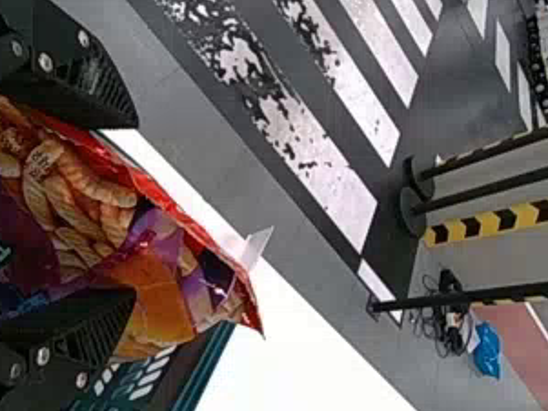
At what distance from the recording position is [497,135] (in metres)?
4.77

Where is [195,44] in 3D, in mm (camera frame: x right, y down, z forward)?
(-310, -640, 1564)

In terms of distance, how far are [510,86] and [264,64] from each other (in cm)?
585.8

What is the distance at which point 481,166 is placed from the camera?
106.39 inches

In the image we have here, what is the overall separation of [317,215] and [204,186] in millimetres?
622

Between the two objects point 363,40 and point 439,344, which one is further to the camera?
point 363,40

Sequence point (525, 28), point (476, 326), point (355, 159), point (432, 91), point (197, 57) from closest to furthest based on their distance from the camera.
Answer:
1. point (197, 57)
2. point (355, 159)
3. point (476, 326)
4. point (432, 91)
5. point (525, 28)

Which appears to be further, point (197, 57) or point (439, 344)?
point (439, 344)

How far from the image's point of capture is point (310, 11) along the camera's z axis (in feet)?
7.54

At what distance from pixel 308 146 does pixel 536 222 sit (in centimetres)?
129.3

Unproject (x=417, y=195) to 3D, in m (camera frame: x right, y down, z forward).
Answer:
(0.922, -0.064, 2.537)

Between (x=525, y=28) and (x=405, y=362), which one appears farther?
(x=525, y=28)

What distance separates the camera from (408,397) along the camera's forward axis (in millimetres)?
1946

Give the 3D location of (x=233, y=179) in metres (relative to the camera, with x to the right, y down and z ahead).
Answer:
(-0.153, -0.101, 1.513)

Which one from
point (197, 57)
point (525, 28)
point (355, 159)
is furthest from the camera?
point (525, 28)

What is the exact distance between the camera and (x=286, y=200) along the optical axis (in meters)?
1.70

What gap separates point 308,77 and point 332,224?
800 millimetres

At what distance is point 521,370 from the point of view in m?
3.20

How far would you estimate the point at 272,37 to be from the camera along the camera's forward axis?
195.0cm

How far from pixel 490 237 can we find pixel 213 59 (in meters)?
1.85

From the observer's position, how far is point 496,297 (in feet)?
5.04

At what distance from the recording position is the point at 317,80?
214.2cm

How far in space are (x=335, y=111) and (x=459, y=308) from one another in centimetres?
144.6
